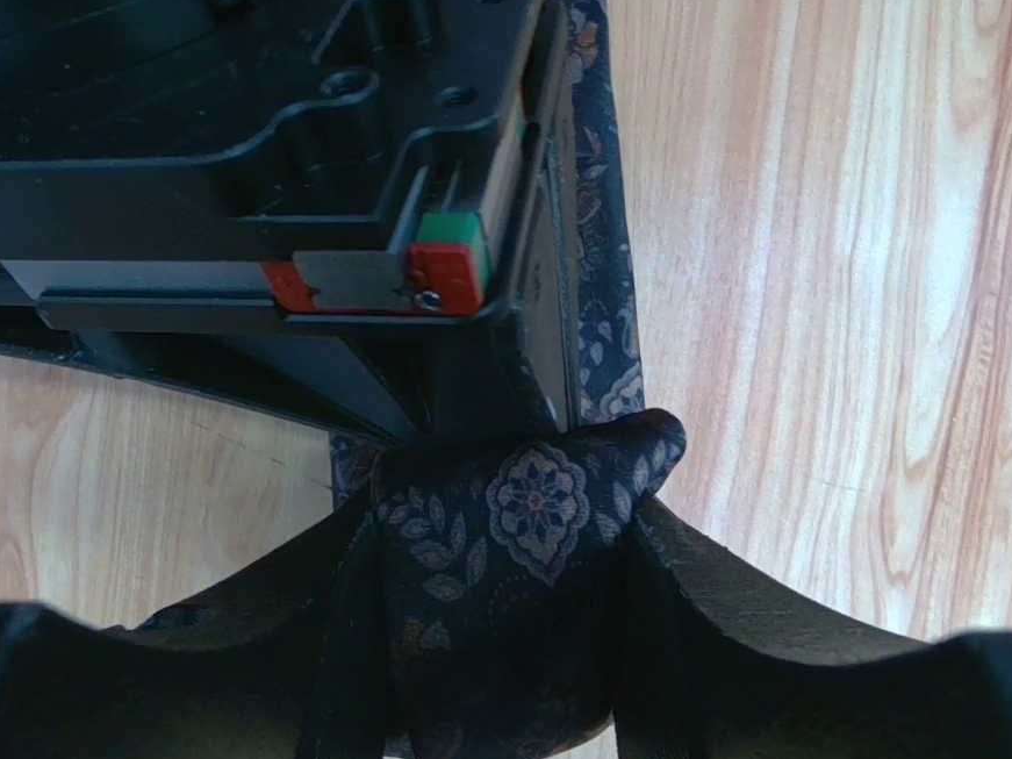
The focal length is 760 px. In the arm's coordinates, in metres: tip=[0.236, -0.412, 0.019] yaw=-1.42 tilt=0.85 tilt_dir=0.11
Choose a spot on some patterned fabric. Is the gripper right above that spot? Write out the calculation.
Patterned fabric: at (504, 518)
Going straight down, the gripper lands at: (503, 478)
Offset right in the image: about -0.002 m
Offset up in the image: about 0.000 m
Image right, in the arm's axes = (cos(yaw), sin(yaw)) = (cos(-1.42), sin(-1.42)) = (0.150, -0.989)
Image up, in the arm's axes = (-sin(yaw), cos(yaw)) = (0.989, 0.150)
Move = offset right * image right + offset up * image up = -0.002 * (0.150, -0.989) + 0.000 * (0.989, 0.150) = (0.000, 0.002) m
New position = tip + move = (0.236, -0.412) + (0.000, 0.002) = (0.236, -0.410) m
Length of the move = sqrt(0.000^2 + 0.002^2) = 0.002 m
Lined up (within 0.02 m)? 0.002 < 0.02, so yes
